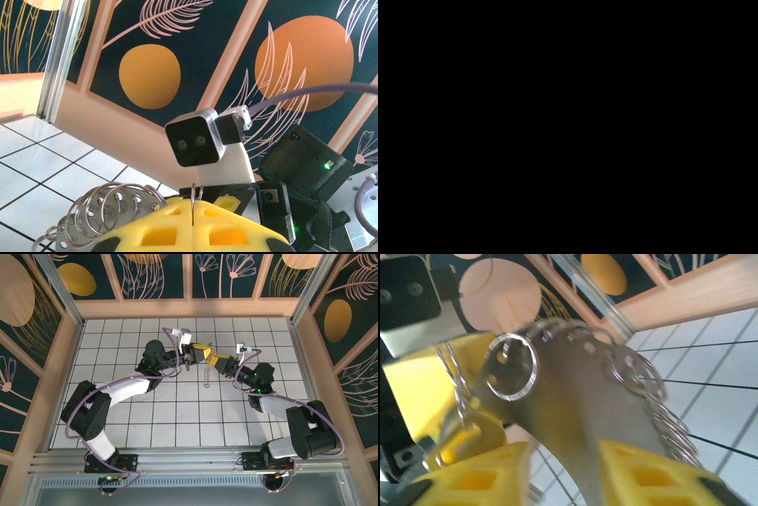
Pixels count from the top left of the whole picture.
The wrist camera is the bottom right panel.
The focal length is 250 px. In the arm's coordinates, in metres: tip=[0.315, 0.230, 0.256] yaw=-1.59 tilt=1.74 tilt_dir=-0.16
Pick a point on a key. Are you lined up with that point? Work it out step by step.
Key: at (473, 438)
Going straight down, the gripper lands at: (564, 453)
Gap right in the image ≈ -0.014 m
Gap up in the image ≈ -0.010 m, after correcting for the viewing angle (in raw pixels, the point is above the landing spot)
Image right, in the arm's axes = (cos(yaw), sin(yaw)) = (cos(-1.59), sin(-1.59)) = (-0.019, -1.000)
Image up, in the arm's axes = (-sin(yaw), cos(yaw)) = (1.000, -0.019)
Move = gap right × image right + gap up × image up = -0.014 × (-0.019, -1.000) + (-0.010) × (1.000, -0.019) = (-0.010, 0.014) m
Goal = tip + move = (0.315, 0.230) + (-0.010, 0.014) = (0.305, 0.244) m
Distance to move = √((-0.010)² + 0.014²) = 0.017 m
Lined up (within 0.02 m)? 0.017 < 0.02, so yes
